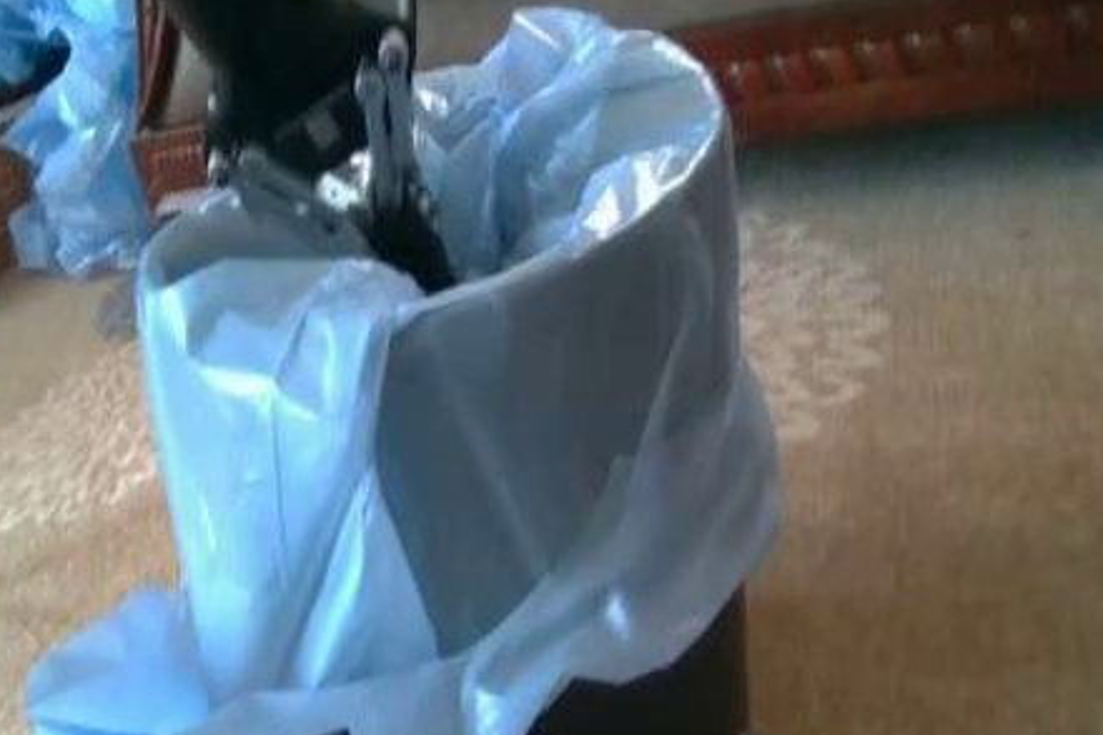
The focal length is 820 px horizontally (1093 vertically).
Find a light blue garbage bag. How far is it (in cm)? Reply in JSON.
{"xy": [457, 502], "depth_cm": 22.9}
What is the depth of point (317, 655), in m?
0.247
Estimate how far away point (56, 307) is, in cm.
119.9
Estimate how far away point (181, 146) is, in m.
1.024
